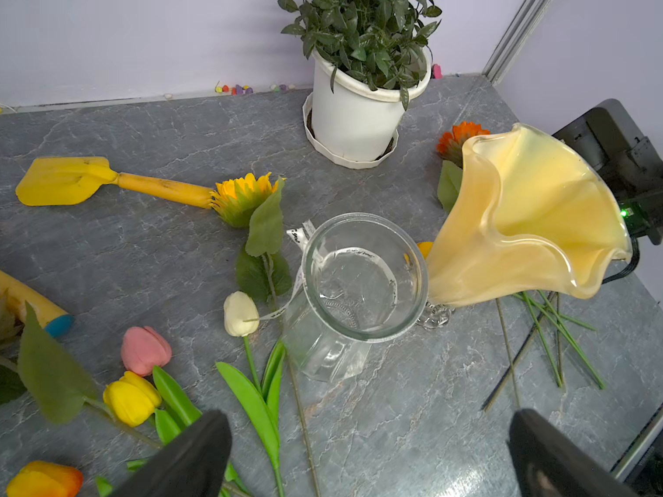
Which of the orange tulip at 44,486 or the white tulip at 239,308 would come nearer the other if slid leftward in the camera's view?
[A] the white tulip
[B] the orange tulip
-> [A] the white tulip
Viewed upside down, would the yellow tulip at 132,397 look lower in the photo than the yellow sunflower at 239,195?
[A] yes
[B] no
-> [B] no
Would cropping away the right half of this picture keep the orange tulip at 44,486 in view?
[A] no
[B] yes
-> [B] yes
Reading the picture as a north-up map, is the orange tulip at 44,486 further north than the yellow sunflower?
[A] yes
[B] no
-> [B] no
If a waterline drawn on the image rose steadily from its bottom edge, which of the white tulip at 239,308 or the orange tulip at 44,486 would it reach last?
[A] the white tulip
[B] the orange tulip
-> [A] the white tulip
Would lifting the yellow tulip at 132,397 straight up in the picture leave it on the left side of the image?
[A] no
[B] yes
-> [B] yes
